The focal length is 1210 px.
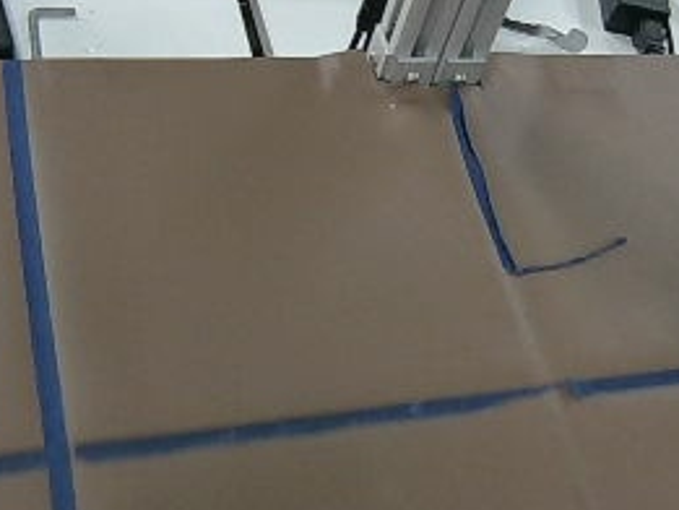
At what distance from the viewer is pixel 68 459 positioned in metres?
0.536

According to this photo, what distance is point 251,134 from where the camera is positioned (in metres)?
0.665

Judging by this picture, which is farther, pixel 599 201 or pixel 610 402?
pixel 599 201

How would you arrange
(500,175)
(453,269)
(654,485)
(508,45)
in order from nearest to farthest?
(654,485) → (453,269) → (500,175) → (508,45)

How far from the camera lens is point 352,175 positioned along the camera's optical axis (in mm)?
665

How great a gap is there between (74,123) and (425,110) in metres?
0.200

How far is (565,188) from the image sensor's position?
69.7cm

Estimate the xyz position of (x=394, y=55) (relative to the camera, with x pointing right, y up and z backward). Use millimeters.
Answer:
(31, 114, -686)

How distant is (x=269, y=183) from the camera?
0.649 metres

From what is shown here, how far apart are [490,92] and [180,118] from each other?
0.192 meters

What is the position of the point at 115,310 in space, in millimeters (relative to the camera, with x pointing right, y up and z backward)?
(-106, -26, -584)

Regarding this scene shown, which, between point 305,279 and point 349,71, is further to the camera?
point 349,71

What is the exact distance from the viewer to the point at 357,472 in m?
0.563

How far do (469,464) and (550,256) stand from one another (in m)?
0.143

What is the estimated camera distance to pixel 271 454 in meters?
0.558

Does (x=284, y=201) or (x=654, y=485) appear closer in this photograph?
(x=654, y=485)

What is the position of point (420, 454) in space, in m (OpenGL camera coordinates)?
(0.038, -0.094, -0.575)

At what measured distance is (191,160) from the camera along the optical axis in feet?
2.120

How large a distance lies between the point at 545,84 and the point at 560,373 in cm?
20.9

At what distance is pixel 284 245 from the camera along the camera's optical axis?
2.058 ft

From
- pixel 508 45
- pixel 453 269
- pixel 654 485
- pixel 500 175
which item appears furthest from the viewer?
pixel 508 45

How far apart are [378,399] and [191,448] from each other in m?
0.094

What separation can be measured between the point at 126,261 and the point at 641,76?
367 mm
